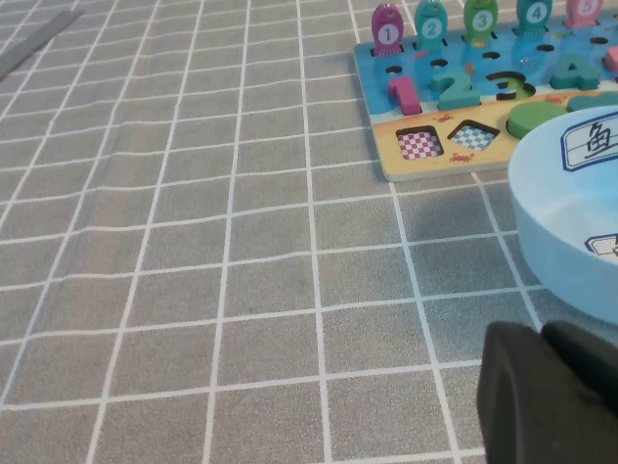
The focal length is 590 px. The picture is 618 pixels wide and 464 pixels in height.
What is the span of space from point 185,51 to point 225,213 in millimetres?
273

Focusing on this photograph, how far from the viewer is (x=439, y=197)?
35.6 cm

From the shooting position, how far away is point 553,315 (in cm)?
27.8

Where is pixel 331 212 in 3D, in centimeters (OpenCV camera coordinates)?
(1.4, -1.2, 35.9)

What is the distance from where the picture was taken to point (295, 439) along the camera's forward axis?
24.8 centimetres

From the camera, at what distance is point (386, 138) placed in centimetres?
40.7

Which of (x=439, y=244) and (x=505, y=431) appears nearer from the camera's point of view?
(x=505, y=431)

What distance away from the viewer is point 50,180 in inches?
16.88

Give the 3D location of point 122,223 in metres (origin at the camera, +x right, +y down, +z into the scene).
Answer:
(-0.117, -0.005, 0.377)

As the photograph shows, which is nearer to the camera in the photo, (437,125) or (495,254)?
(495,254)

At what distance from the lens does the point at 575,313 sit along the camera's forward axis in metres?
0.276

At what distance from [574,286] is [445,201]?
0.109 meters

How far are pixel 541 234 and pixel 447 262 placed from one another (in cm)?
6.6

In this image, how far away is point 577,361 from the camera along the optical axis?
3.80 inches

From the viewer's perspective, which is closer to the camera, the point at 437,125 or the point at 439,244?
the point at 439,244

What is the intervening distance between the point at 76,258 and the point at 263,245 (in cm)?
11.2

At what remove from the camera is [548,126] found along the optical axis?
31.1cm

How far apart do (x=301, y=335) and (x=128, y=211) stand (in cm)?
16.2

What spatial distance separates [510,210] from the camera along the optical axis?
1.113ft

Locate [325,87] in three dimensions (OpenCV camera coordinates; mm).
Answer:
(13, -117, 485)

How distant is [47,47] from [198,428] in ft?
1.724

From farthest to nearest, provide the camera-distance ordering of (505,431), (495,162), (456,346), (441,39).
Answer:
(441,39) → (495,162) → (456,346) → (505,431)

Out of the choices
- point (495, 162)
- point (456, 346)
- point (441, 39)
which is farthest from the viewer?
point (441, 39)
